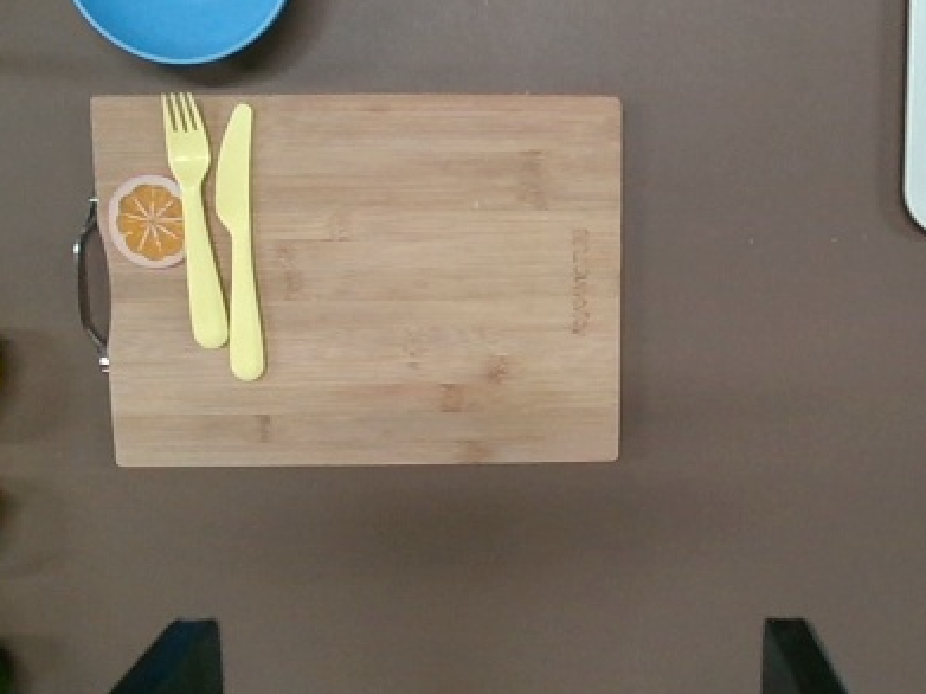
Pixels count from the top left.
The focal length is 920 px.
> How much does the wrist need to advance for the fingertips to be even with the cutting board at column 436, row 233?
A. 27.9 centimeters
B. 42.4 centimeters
B
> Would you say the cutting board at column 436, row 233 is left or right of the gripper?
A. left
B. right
A
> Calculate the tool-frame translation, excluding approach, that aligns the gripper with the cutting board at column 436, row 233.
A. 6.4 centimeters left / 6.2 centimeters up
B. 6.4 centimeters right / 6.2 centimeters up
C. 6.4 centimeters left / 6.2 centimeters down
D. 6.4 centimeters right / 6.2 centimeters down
A
